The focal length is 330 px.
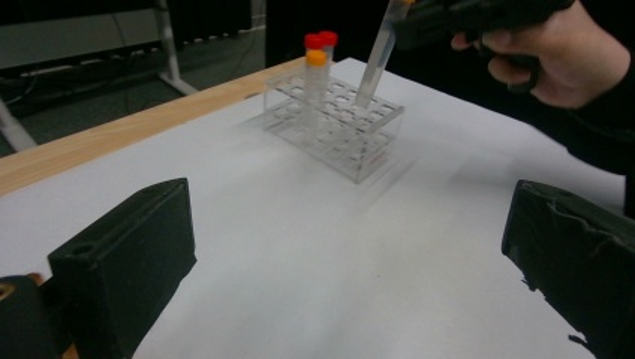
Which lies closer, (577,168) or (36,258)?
(36,258)

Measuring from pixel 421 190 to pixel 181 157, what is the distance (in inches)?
11.09

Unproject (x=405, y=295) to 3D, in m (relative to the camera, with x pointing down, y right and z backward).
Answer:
(0.097, 0.074, -0.273)

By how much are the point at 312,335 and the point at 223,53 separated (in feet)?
7.669

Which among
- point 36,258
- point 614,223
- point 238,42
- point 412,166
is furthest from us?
point 238,42

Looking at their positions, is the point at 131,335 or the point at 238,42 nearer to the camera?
the point at 131,335

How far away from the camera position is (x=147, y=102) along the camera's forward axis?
1.648m

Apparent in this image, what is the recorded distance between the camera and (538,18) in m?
0.239

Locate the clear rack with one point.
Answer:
(334, 124)

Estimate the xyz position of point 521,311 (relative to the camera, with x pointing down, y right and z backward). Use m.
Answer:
(0.111, 0.172, -0.272)

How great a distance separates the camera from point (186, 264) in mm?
86

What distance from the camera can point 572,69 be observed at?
271 millimetres

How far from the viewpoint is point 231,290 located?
25.9 cm

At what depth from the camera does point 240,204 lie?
13.06 inches

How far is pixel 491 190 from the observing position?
0.393m

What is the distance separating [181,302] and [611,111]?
41.5cm

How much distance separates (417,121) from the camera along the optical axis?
50.7 cm

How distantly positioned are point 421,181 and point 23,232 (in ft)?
1.307
